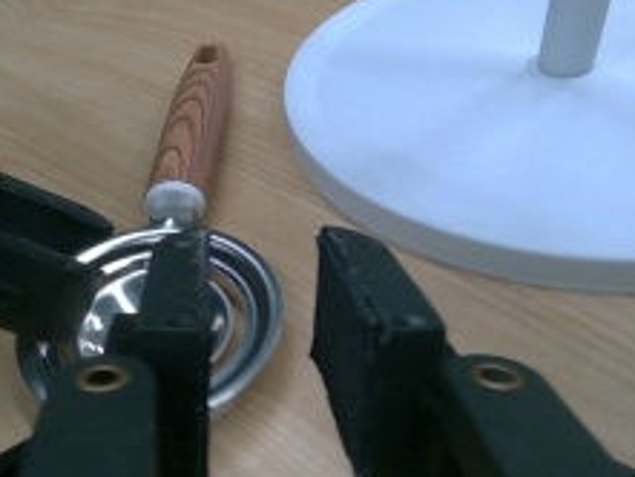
Find the depth of the point at (x=429, y=21). I need it in cm. Format: JSON
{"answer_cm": 28.4}

Determine whether the point at (x=179, y=113) is positioned at a distance of less than 9 cm from the camera. Format: JSON
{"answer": false}

Along the viewing direction, how far away is the point at (x=50, y=87) in cm? Format: JSON
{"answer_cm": 29.8}

From this vantage point, how far off is the point at (x=61, y=35) in cm? Format: JSON
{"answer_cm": 34.4}

Work out how far the point at (x=363, y=248) is from the camera's viewpoint. I need it in cm. Format: JSON
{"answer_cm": 9.8}

Distance of the point at (x=409, y=415) relative to the point at (x=50, y=87) in cm? Format: JSON
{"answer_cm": 27.9}

Which is at a greater distance from the camera, the point at (x=527, y=44) or the point at (x=409, y=415)? Format: JSON
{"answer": "point at (x=527, y=44)"}

